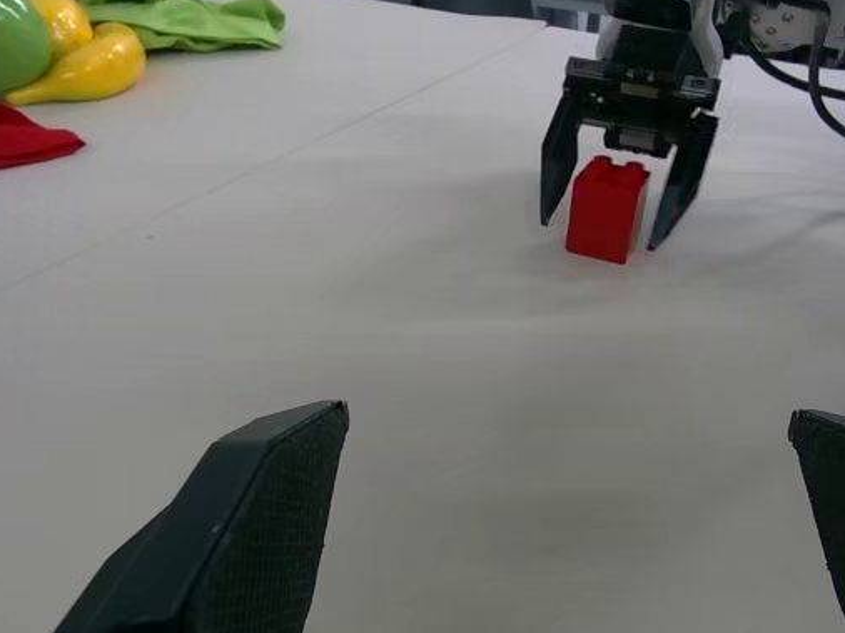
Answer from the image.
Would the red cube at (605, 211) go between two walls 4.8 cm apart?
Yes
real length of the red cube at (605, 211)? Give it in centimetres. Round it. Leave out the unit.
5
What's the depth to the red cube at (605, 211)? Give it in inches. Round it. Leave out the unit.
12
